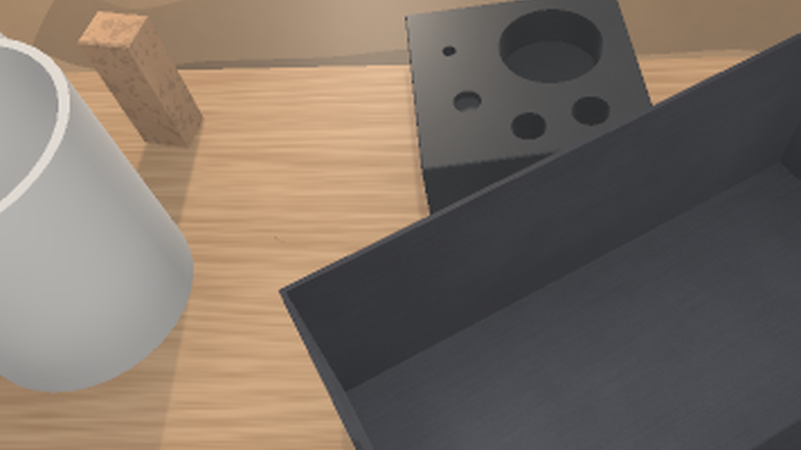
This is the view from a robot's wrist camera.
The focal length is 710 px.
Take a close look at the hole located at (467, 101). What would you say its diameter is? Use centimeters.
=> 0.9
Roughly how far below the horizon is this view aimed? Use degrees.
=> 54
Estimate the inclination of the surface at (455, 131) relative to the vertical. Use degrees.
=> 90
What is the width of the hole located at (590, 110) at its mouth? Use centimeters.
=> 1.2
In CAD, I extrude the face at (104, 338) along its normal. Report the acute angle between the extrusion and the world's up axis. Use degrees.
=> 90
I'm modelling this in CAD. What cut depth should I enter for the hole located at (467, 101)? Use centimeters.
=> 0.3
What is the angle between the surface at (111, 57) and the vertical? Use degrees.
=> 1
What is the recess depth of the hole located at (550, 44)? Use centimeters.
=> 1.4
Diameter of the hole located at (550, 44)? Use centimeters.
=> 3.6
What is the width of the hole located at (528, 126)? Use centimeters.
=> 1.1
